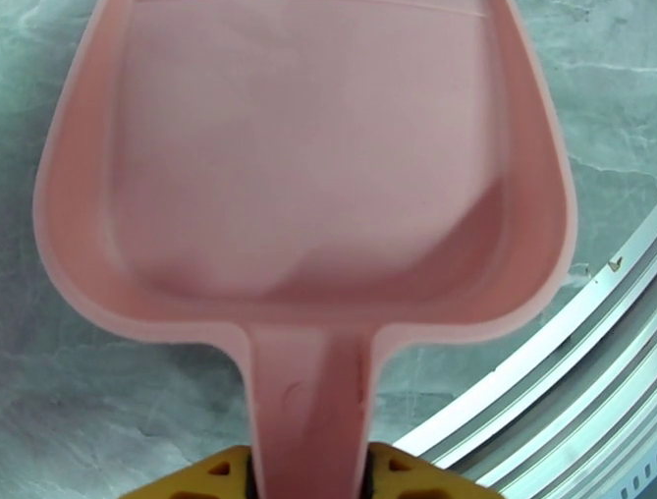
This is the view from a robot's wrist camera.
Estimate the true distance between point <472, 238> and the pink dustpan at <302, 145>.

2.1 inches

Along the optical axis, what's the offset from point <448, 268> to point <92, 492>?

1.5 inches

Need depth of the pink dustpan at <302, 145> from the camera.

4.4 inches

From the camera's point of view, is point <472, 238> or point <16, 286> farther away?

point <16, 286>

Please report the distance between the lens and point <351, 277>.

4.3 inches

Point <430, 397> — depth?

5.9 inches

quick q: point <155, 379> under 10 inches from the cam?

yes

